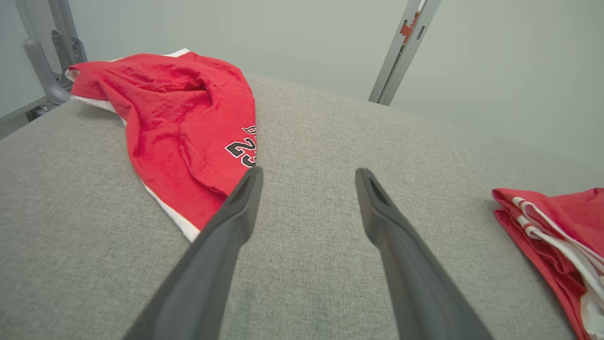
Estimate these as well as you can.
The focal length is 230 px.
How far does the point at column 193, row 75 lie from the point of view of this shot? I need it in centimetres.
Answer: 27.4 centimetres
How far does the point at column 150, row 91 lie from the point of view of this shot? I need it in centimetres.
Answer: 23.6 centimetres
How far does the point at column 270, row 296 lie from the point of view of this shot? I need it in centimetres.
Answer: 15.5 centimetres
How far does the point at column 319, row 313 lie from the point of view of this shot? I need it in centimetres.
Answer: 15.4 centimetres
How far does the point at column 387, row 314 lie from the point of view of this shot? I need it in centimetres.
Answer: 16.1 centimetres
